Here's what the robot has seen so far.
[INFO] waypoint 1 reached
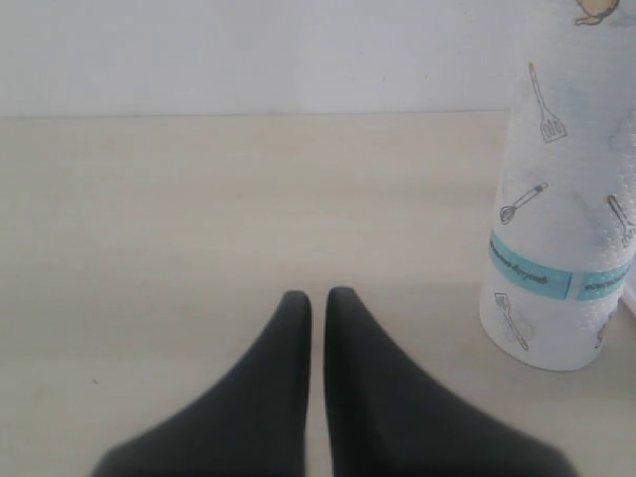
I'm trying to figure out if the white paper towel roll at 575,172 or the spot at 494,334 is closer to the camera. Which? The white paper towel roll at 575,172
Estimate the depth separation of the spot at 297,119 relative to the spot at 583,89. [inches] 17.4 in
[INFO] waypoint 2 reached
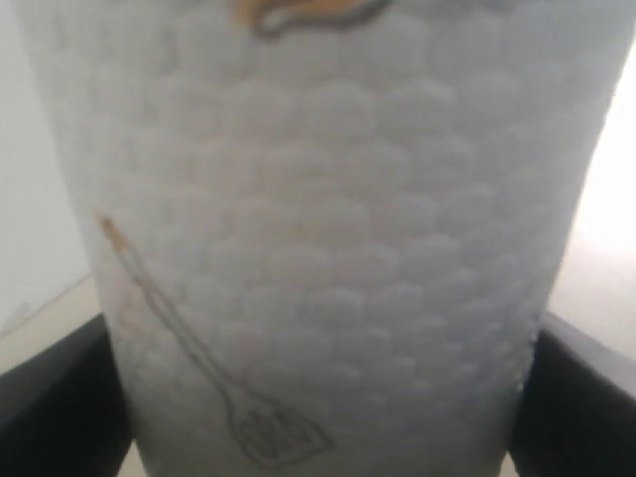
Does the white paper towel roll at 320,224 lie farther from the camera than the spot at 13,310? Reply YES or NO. NO
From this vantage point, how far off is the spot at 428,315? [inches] 2.6 in
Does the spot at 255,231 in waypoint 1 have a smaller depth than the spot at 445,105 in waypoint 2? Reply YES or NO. NO
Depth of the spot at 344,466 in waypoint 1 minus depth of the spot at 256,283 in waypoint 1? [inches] -13.0 in
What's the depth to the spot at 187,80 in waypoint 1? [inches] 26.3 in
